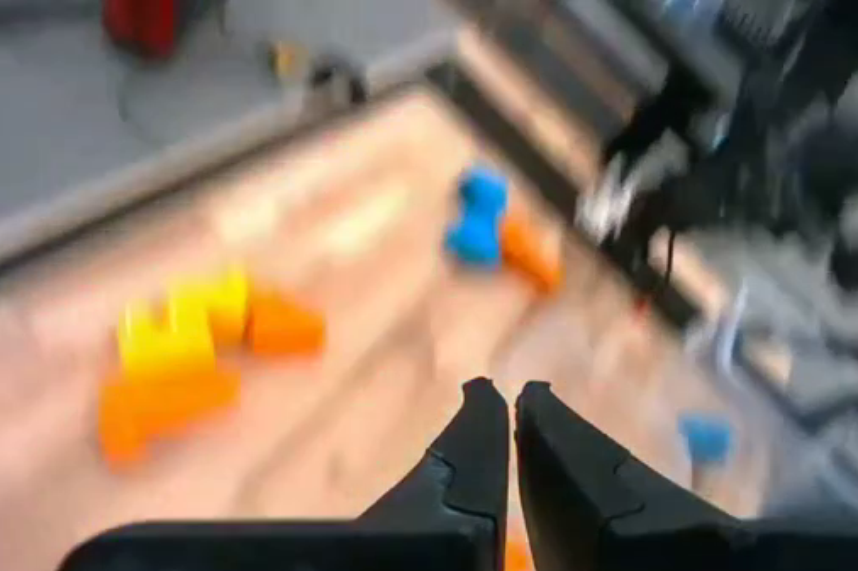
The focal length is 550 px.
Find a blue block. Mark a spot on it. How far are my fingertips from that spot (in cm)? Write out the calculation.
Where the fingertips would meet: at (513, 406), depth ≈ 11.0 cm
Blue block: at (707, 432), depth ≈ 66.4 cm
Forward = object depth - fingertip depth = 66.4 - 11.0 = 55.4 cm
Right of the fingertips ≈ 28.8 cm
Down from the fingertips ≈ 13.0 cm
Straight-line distance = √(forward² + right² + down²) = √(55.4² + 28.8² + 13.0²) = 63.8 cm
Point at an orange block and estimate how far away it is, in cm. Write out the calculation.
Pixel: (523, 253)
Opposite edges: (502, 225), (555, 291)
Size in pixels = √((555 - 502)² + (291 - 225)²) = 85 px
True size ≈ 10.6 cm
Depth = focal length × true size / size in pixels = 550 × 10.6 / 85 = 68.6 cm
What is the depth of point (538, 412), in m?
0.090
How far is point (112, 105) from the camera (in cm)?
146.3
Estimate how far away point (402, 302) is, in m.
0.587
